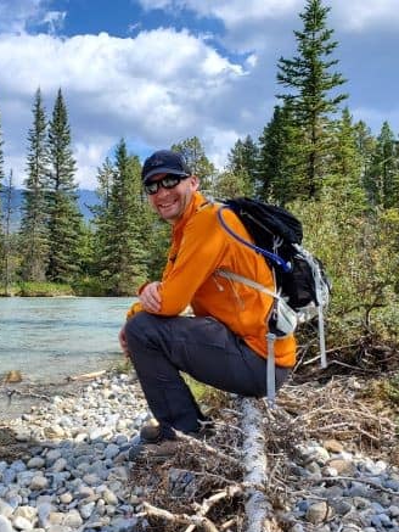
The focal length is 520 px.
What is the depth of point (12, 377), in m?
7.381
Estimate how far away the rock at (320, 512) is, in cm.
235.7
